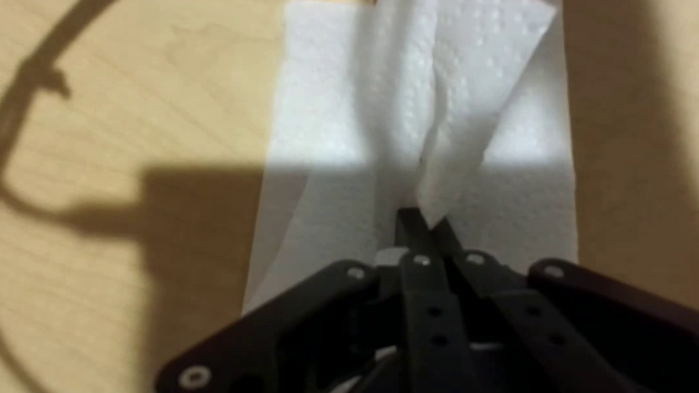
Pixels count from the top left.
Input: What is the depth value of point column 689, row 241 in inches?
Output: 7.0 inches.
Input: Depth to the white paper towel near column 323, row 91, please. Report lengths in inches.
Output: 6.9 inches.
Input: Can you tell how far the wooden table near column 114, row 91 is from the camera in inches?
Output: 6.9 inches.
